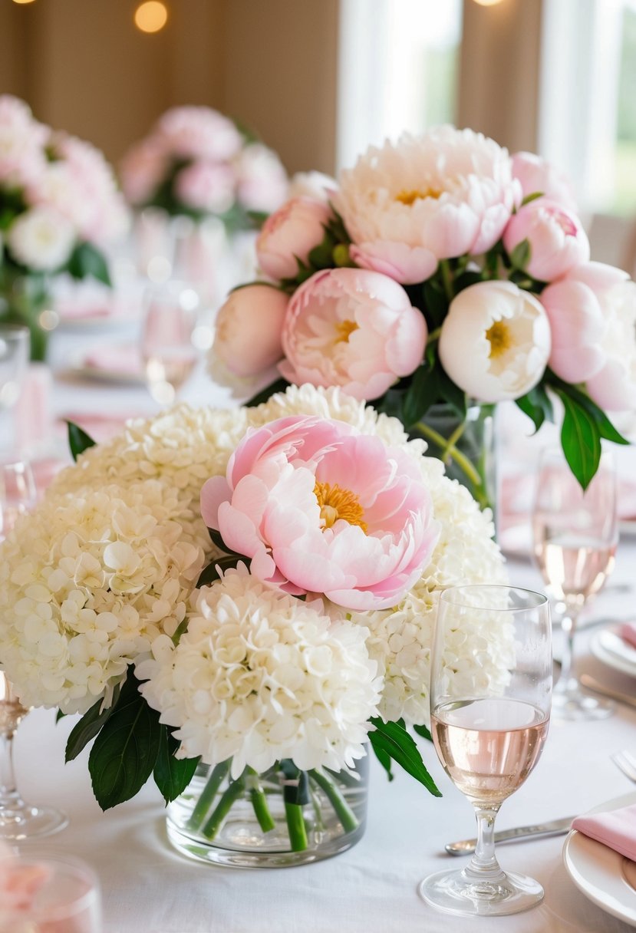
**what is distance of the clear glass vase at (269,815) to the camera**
roughly 106cm

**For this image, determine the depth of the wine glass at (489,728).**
roughly 100cm

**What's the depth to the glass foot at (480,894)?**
roughly 102cm

